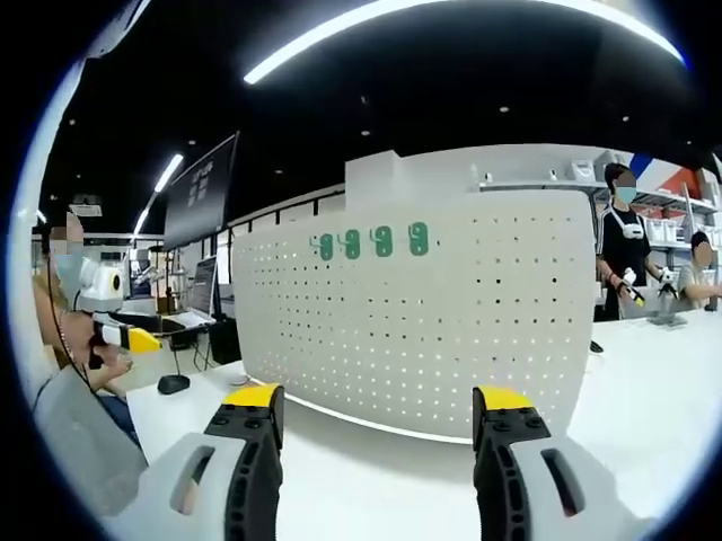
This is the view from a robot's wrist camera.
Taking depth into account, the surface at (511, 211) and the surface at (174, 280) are 5.089 metres apart.
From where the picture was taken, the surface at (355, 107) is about 2.100 metres away.
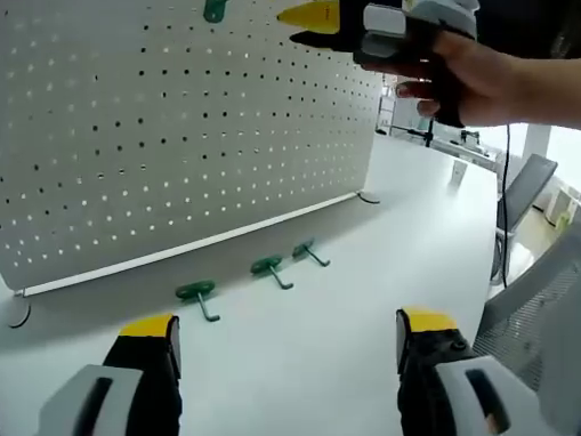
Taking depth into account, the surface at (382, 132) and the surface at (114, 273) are 2.254 metres apart.
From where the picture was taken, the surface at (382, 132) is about 2.026 metres away.
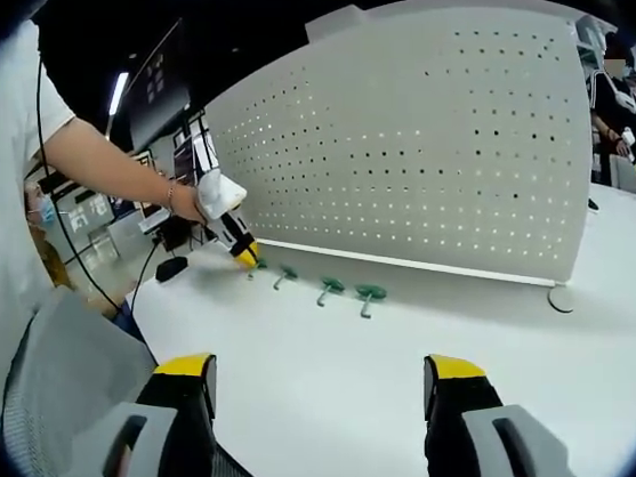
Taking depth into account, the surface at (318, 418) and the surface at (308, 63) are 0.453 metres apart.
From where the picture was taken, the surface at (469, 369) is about 0.081 metres away.
